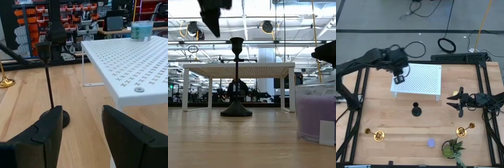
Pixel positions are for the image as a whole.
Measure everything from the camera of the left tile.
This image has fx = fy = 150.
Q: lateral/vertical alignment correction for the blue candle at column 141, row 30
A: 17.1 cm to the right / 5.2 cm up
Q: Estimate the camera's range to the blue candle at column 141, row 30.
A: 37.0 cm
